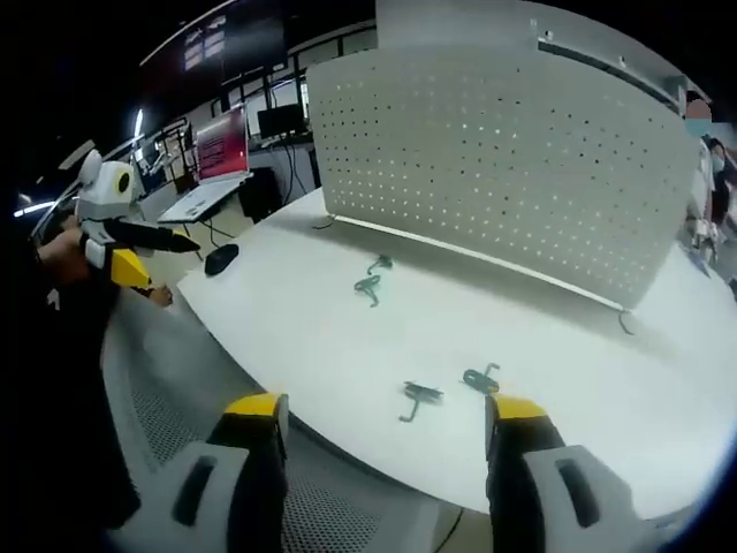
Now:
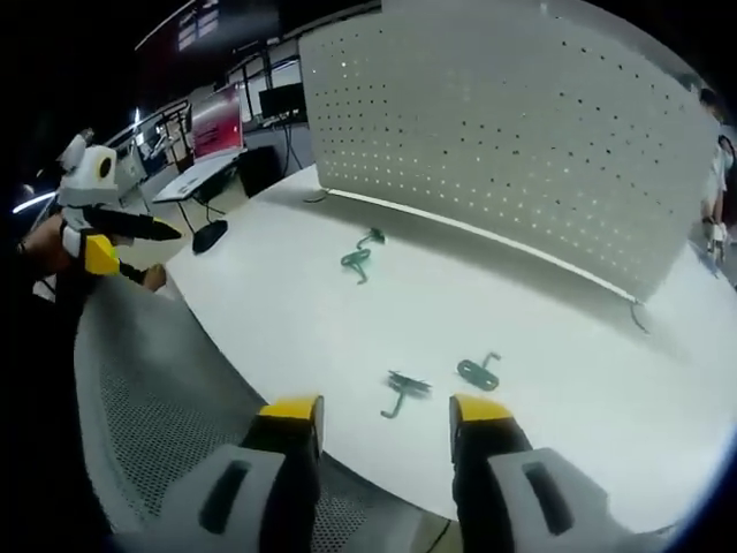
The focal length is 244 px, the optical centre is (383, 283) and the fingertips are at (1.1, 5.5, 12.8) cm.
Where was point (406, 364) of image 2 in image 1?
[419, 374]
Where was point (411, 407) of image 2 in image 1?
[426, 412]
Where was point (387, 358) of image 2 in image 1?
[400, 370]
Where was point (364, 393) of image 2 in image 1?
[382, 401]
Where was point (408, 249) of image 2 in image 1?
[415, 274]
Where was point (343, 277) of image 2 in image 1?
[356, 300]
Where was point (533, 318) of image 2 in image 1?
[528, 331]
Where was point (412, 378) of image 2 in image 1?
[426, 387]
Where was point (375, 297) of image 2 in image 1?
[387, 318]
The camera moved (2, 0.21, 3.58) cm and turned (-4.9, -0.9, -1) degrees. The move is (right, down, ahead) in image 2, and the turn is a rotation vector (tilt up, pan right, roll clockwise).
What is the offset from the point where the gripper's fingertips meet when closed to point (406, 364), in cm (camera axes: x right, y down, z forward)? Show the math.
Match in image 1: (419, 374)
Lens distortion: too large to triangulate
Estimated depth ≈ 23.7 cm
Right of the camera ≈ 2.3 cm
Down from the camera ≈ 8.2 cm
Offset = (right, down, depth) − fingertips = (2.3, 8.2, 23.7) − (1.1, 5.5, 12.8) = (1.2, 2.7, 10.9) cm
Between the fingers? no
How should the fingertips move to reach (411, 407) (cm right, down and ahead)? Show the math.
Match in image 1: (426, 412)
Lens distortion: too large to triangulate
Estimated depth ≈ 20.5 cm
Right of the camera ≈ 2.6 cm
Down from the camera ≈ 11.5 cm
Offset = (right, down, depth) − fingertips = (2.6, 11.5, 20.5) − (1.1, 5.5, 12.8) = (1.5, 6.0, 7.7) cm
Between the fingers? no
